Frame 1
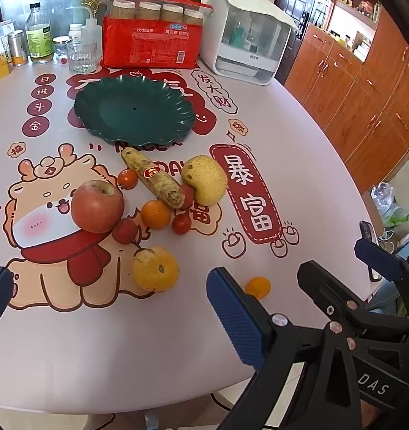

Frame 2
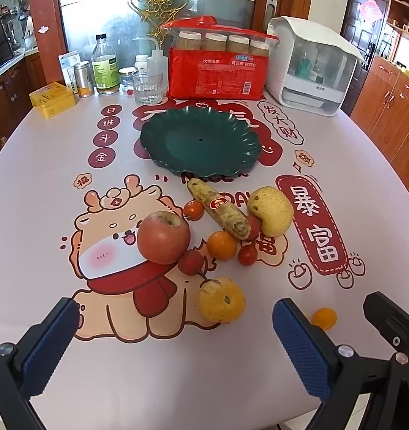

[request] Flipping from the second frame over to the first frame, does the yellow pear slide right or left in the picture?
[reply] left
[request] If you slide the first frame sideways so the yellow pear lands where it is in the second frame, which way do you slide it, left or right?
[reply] right
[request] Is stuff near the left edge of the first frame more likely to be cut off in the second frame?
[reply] no
